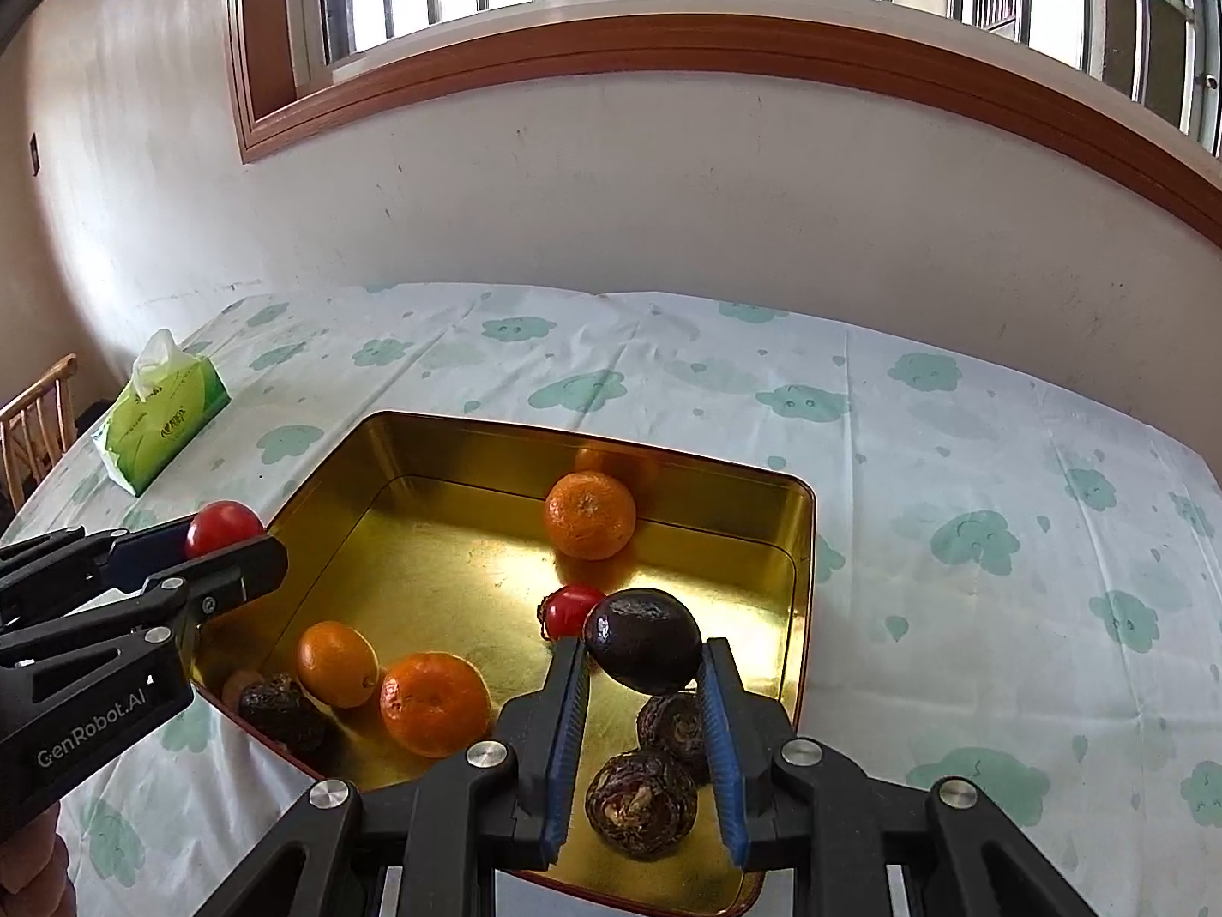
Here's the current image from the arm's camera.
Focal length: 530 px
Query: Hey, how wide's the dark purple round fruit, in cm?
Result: 2.8cm
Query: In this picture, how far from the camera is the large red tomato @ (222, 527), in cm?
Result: 13.3cm
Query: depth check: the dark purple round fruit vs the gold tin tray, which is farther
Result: the gold tin tray
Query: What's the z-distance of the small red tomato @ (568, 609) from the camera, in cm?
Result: 20.8cm
